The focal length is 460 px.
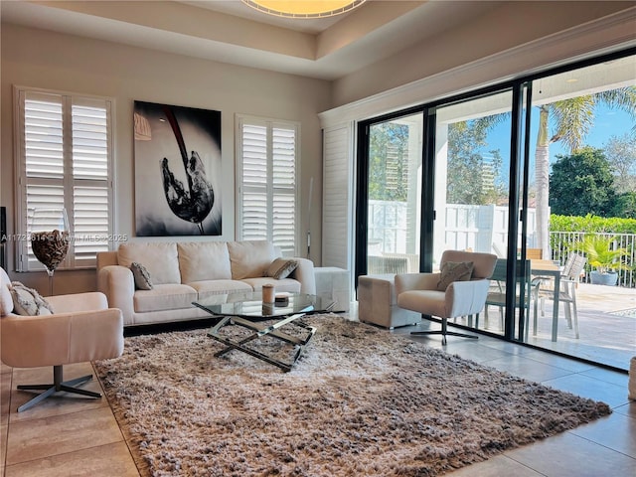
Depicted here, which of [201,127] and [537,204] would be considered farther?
[201,127]

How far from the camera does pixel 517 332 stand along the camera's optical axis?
4355 millimetres

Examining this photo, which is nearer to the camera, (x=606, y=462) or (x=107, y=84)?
(x=606, y=462)

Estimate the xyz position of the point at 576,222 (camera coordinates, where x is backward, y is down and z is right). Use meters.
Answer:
(-3.95, -0.14, 2.21)

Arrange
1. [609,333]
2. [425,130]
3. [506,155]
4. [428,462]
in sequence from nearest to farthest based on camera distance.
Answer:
[428,462] < [609,333] < [506,155] < [425,130]

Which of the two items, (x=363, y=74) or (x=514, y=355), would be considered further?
(x=363, y=74)

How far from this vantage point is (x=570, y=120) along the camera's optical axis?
396cm

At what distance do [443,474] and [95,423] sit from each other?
1867 millimetres

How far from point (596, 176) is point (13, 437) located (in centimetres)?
439

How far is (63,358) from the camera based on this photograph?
270 cm

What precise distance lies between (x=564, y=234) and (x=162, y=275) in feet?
12.9

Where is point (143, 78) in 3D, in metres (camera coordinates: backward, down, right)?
(-5.45, -1.89, -2.05)

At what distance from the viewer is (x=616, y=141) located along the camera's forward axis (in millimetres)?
3648

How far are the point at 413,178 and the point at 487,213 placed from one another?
1144 millimetres

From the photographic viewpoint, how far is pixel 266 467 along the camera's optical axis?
6.76 ft

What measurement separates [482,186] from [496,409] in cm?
263

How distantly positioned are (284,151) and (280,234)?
3.75 ft

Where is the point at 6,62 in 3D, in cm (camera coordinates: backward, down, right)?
(-475, -181, -319)

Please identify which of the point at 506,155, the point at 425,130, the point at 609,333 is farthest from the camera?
the point at 425,130

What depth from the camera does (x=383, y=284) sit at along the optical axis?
4805mm

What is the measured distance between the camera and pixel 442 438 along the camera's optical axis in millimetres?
2350

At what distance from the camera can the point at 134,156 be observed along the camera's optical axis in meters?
5.41

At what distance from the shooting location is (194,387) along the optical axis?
3.02 m
